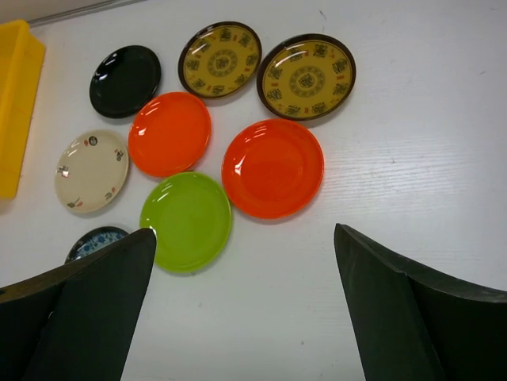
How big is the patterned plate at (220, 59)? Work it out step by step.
Actual size ≈ 14.9 cm
Opposite edges: (188, 91), (250, 29)
Size in the image = sqrt((250 - 188)^2 + (91 - 29)^2) = 88 px
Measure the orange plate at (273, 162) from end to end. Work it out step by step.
Actual size ≈ 14.9 cm
Opposite edges: (222, 168), (323, 168)
Size in the image = 323 - 222 = 101 px
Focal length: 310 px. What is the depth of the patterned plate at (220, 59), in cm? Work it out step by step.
Distance = focal length * actual size / size in the image = 310 * 14.9 / 88 = 52.5 cm
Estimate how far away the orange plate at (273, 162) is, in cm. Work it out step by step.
Distance = focal length * actual size / size in the image = 310 * 14.9 / 101 = 45.7 cm
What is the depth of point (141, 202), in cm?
51.0
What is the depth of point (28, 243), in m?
0.549
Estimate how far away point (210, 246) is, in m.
0.454
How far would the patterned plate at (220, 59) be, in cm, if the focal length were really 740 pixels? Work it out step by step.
Distance = focal length * actual size / size in the image = 740 * 14.9 / 88 = 125.3 cm
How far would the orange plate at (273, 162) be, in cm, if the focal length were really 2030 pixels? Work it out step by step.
Distance = focal length * actual size / size in the image = 2030 * 14.9 / 101 = 299.5 cm
